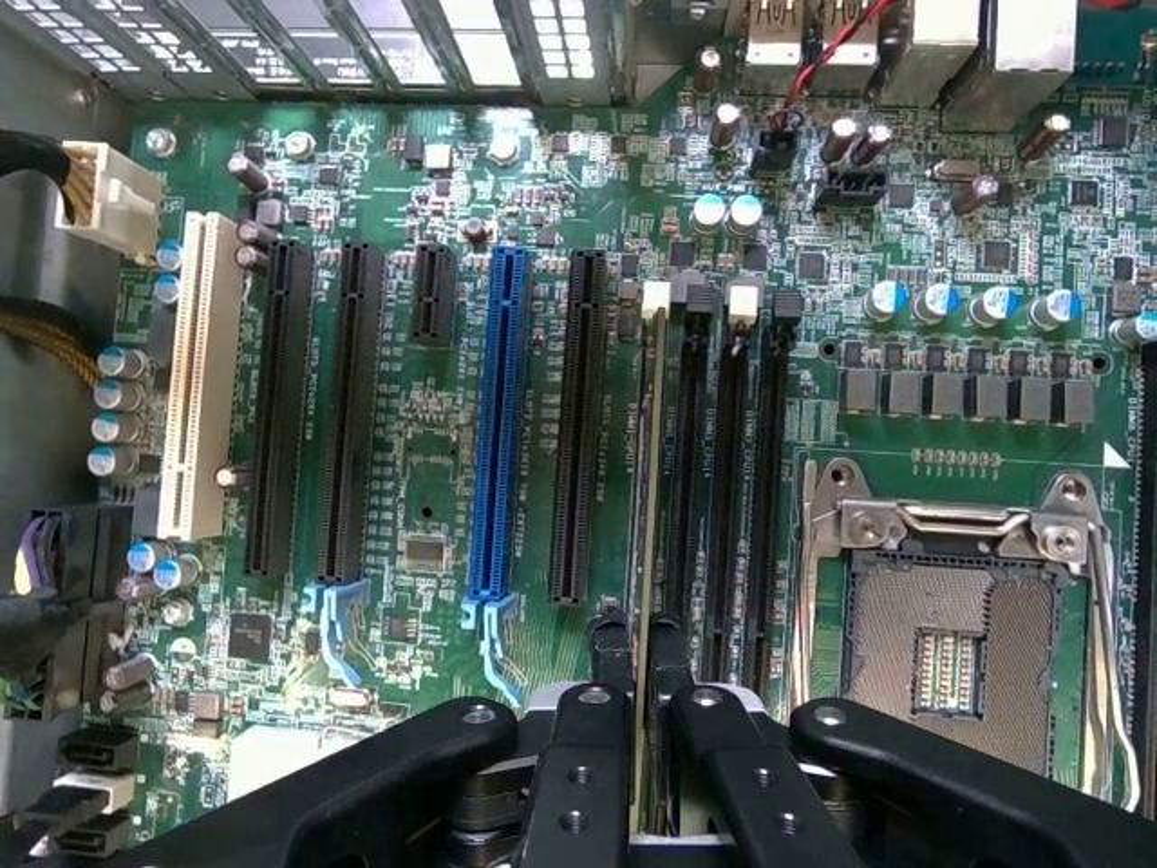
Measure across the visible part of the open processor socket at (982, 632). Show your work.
Actual span ≈ 7.5 cm
Edges: (795, 621), (1118, 641)
Span in pixels = √((1118 − 795)² + (641 − 621)²) = 324 px
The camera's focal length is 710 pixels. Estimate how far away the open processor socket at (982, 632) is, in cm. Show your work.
Depth = focal length × actual span ÷ span in pixels = 710 × 7.5 ÷ 324 = 16.4 cm
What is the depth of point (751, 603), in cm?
17.9
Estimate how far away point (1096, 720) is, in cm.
17.2
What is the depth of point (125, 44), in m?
0.177
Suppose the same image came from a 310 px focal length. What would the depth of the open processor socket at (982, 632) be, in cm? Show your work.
Depth = focal length × actual span ÷ span in pixels = 310 × 7.5 ÷ 324 = 7.2 cm
